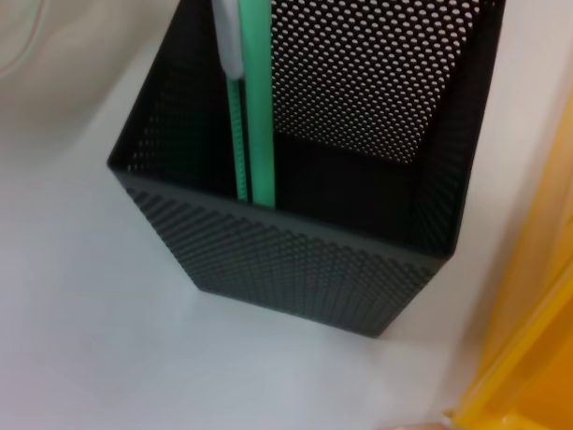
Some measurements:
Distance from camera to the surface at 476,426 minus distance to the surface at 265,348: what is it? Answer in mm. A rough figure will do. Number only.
-63

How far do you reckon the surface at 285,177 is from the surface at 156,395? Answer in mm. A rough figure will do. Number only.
95

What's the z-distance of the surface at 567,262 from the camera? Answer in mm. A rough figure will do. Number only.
116

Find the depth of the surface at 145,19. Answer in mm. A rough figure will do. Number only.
258

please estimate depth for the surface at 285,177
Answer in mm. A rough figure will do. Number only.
226

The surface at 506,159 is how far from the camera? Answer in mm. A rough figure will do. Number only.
232

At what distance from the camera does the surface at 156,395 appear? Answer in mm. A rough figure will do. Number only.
203

